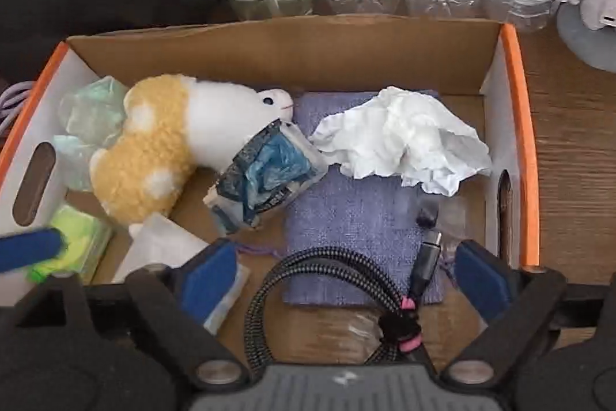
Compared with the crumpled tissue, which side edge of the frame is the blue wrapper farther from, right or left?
Right
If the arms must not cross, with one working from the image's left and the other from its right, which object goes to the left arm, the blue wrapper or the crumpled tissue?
The blue wrapper
